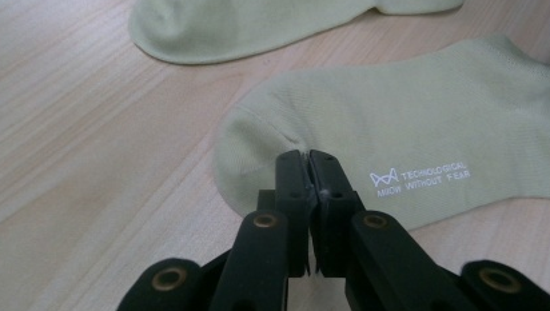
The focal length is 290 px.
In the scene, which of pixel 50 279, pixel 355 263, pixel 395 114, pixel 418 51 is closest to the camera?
pixel 355 263

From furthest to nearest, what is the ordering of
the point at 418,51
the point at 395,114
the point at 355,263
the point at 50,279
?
1. the point at 418,51
2. the point at 395,114
3. the point at 50,279
4. the point at 355,263

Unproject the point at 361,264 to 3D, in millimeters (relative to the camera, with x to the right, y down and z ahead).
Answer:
(19, 25, 65)

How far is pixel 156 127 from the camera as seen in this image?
12.9 centimetres

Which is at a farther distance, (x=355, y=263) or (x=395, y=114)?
(x=395, y=114)

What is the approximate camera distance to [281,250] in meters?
0.06

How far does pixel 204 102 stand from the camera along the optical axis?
0.14 m

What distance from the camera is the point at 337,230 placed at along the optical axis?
7.5 cm

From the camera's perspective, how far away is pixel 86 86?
0.442 feet

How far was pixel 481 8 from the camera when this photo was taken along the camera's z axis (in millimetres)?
172

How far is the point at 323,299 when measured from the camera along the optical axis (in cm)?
10.6

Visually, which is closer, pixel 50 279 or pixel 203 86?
pixel 50 279

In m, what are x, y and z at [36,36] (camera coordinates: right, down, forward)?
(-0.118, -0.059, 0.144)

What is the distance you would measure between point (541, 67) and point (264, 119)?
14.7 cm

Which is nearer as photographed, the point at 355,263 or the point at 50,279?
the point at 355,263

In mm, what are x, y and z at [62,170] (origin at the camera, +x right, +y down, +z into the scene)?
(-88, 6, 119)

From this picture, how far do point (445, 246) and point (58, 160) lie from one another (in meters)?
0.16

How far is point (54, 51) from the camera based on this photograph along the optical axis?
14.1 cm

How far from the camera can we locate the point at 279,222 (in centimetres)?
7.0

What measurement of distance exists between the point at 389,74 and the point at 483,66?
0.05 m

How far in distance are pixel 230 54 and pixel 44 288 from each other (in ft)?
0.40

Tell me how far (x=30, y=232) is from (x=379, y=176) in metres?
0.13

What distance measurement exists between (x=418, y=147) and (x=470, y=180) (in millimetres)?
32
